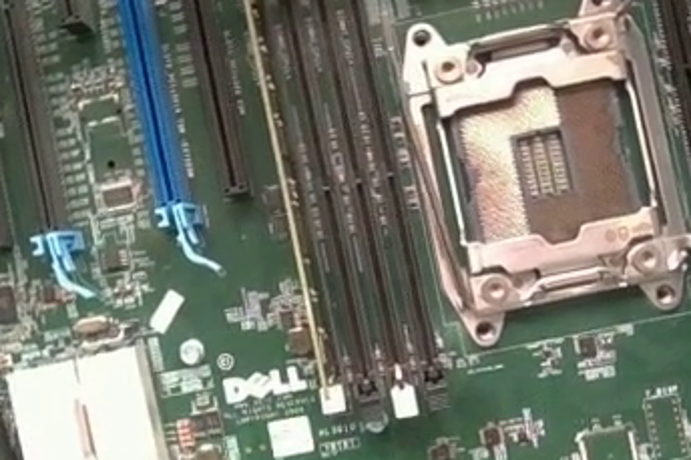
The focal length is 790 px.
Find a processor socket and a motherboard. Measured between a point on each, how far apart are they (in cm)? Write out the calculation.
Processor socket: at (535, 125), depth ≈ 24.5 cm
Motherboard: at (342, 197), depth ≈ 25.1 cm
Gap across the image ≈ 6.3 cm
Depth gap = 25.1 - 24.5 = 0.6 cm
Straight-line distance = sqrt(gap across the image^2 + depth gap^2) = sqrt(6.3^2 + 0.6^2) = 6.3 cm
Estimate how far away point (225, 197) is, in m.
0.256
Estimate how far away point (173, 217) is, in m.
0.247
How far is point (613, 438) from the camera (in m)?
0.246
